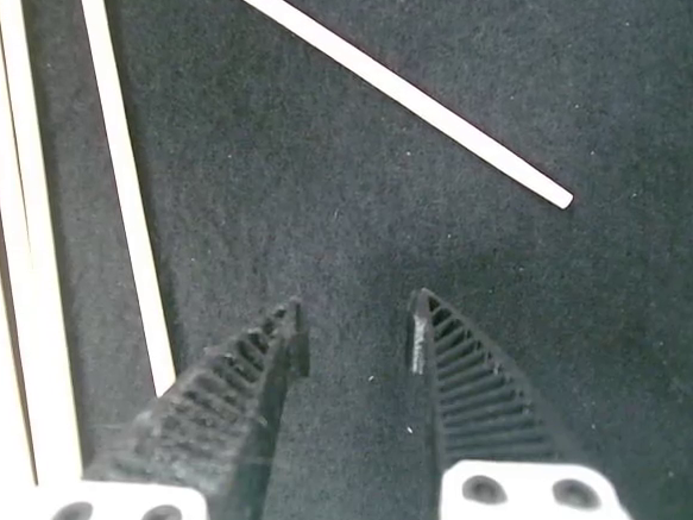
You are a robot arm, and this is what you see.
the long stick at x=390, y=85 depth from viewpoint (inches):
6.2
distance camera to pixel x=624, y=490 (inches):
6.3
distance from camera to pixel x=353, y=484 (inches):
6.3
